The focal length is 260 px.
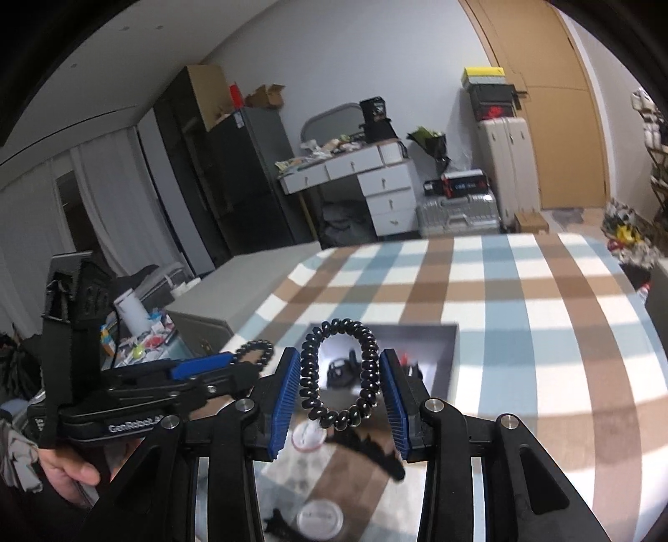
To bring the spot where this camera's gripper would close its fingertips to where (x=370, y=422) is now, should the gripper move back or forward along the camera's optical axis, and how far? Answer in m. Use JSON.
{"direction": "forward", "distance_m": 0.090}

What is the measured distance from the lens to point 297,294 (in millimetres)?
556

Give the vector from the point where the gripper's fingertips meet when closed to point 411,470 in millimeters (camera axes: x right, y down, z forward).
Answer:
(60, 121, 48)

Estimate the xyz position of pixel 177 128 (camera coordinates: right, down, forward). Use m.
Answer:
(-1.711, -1.682, 1.885)

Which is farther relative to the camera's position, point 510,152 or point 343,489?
point 510,152

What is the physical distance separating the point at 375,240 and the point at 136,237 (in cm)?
287.6

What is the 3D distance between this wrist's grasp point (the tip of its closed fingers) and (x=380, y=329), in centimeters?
15.5

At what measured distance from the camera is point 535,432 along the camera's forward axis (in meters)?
0.154

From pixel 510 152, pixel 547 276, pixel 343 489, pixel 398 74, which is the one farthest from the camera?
pixel 398 74

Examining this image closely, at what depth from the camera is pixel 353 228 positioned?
6.384 ft

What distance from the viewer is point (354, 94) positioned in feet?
5.332

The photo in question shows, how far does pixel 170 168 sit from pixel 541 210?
3630 mm

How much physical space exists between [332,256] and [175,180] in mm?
2646

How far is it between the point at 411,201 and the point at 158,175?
2842 millimetres

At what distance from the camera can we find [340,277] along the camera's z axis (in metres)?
0.564

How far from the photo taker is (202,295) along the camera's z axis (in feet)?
2.121

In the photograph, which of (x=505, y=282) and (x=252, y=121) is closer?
(x=505, y=282)

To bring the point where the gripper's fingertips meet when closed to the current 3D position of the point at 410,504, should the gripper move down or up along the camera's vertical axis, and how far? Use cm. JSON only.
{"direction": "down", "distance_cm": 13.8}

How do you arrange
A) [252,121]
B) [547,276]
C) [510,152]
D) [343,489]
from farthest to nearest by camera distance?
1. [252,121]
2. [510,152]
3. [547,276]
4. [343,489]

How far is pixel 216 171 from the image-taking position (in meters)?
2.021

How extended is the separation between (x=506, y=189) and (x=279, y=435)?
1.634 metres

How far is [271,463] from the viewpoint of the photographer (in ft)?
0.719

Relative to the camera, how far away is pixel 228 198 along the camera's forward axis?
2.086 metres

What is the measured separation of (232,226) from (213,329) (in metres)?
2.056

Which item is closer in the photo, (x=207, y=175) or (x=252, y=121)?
(x=252, y=121)

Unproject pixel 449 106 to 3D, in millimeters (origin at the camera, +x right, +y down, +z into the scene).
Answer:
(801, -1354, 1433)

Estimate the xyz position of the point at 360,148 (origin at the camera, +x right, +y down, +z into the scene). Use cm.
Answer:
(12.8, -90.4, 147.8)
